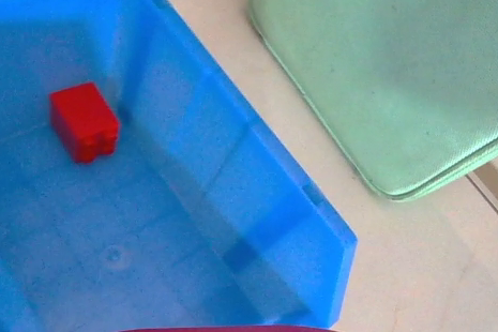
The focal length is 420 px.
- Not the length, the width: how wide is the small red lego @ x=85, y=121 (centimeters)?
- Close to 4.0 cm.
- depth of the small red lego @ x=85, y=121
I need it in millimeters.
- Maybe 273 mm.
